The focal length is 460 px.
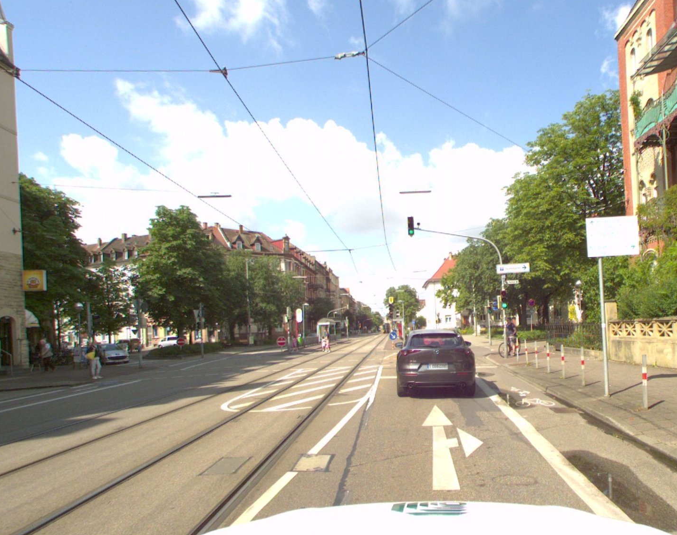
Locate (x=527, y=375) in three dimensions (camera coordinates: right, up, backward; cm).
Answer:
(553, -307, -1243)

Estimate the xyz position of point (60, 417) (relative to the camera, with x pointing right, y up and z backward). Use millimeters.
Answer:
(-5669, -3171, -10587)

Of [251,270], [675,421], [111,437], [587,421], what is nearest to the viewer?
[675,421]

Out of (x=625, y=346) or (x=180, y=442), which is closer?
(x=180, y=442)

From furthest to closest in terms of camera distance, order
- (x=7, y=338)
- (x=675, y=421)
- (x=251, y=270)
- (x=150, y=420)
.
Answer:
(x=251, y=270), (x=7, y=338), (x=150, y=420), (x=675, y=421)

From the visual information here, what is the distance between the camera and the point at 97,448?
6.94 meters

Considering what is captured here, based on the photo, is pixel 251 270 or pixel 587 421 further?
pixel 251 270

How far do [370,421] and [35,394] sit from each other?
49.4ft

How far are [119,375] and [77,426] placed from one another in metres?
15.9

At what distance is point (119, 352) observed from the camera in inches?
1371

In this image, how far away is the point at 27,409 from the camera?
13.0 m

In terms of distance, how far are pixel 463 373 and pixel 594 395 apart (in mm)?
2673

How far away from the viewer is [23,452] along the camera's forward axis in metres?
7.15

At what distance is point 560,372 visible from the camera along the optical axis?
12083mm

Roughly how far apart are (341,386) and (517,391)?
4537 mm

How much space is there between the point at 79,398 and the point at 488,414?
40.8 feet

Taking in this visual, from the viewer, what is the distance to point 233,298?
167 feet

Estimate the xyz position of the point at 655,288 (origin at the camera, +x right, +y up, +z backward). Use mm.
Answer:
(9221, -539, -12013)

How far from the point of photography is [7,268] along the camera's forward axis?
26.1 meters

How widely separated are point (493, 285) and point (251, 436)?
34.7 m

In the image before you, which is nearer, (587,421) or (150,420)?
(587,421)

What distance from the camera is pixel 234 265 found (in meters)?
63.0

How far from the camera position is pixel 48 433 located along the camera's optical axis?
8.63 m
